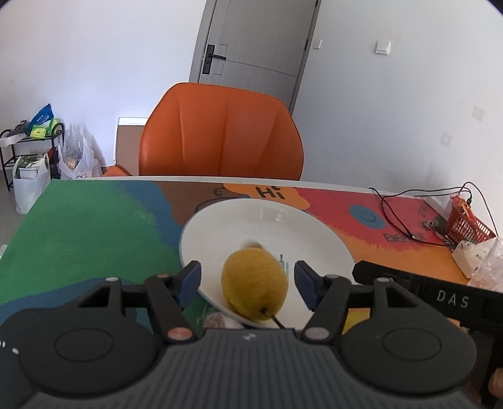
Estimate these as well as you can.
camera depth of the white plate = 29 centimeters
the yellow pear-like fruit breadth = 6 centimeters
